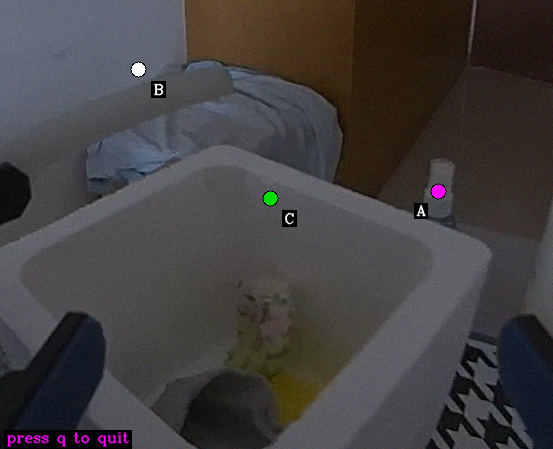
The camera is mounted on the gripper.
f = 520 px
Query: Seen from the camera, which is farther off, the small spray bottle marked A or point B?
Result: point B
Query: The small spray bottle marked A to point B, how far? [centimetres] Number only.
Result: 129
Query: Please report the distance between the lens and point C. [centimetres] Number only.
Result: 29
